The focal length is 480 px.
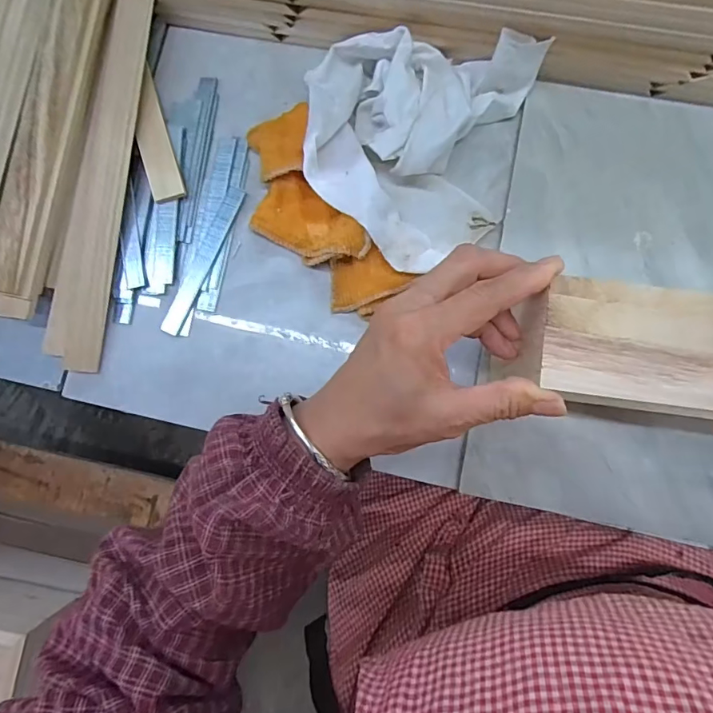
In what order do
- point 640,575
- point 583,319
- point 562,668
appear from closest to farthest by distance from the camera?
1. point 562,668
2. point 583,319
3. point 640,575

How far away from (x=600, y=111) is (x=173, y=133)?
0.31m

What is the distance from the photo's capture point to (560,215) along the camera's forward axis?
0.34m

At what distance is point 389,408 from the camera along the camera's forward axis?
229 mm

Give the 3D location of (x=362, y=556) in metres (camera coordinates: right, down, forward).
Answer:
(0.005, 0.165, 0.407)

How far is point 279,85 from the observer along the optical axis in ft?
1.18

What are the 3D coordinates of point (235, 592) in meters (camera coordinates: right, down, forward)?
(-0.056, 0.108, 0.227)

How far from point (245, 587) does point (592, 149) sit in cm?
35.7

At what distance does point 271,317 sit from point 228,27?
8.74 inches

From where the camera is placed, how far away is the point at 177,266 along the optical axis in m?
0.35

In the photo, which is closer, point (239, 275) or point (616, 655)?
point (616, 655)

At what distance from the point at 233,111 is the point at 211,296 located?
14.1 cm

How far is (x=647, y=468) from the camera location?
1.082 ft

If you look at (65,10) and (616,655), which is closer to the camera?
(616,655)

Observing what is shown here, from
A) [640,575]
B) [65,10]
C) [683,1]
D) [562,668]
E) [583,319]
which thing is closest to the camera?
[562,668]

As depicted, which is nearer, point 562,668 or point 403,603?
point 562,668

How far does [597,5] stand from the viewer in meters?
0.28

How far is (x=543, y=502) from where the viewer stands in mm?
327

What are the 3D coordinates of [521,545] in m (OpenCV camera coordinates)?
(0.123, 0.140, 0.366)

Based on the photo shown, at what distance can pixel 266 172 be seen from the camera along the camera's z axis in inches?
13.05

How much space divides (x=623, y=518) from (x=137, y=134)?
1.404 ft

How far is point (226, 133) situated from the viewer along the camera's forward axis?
1.166 ft

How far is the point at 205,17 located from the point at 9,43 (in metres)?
0.13
